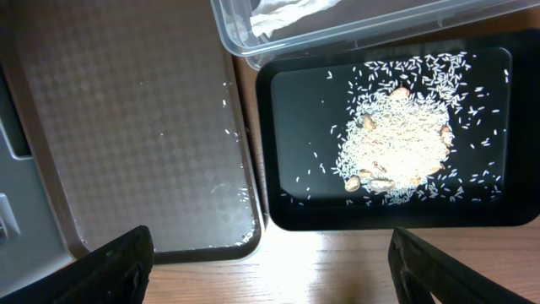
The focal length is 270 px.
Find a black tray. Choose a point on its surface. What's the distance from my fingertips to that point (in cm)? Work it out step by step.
Where the fingertips would meet: at (266, 251), depth ≈ 9.5 cm
Black tray: at (297, 118), depth ≈ 32.0 cm
Ahead = object depth − fingertip depth = 32.0 − 9.5 = 22.5 cm
Right of the fingertips ≈ 3.5 cm
Down from the fingertips ≈ -7.2 cm
Straight-line distance = √(ahead² + right² + down²) = √(22.5² + 3.5² + (-7.2)²) = 23.9 cm
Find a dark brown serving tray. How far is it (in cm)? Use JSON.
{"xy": [116, 66], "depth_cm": 33.9}
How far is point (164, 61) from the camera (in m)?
0.33
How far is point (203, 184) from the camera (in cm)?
35.5
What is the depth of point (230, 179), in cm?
34.8
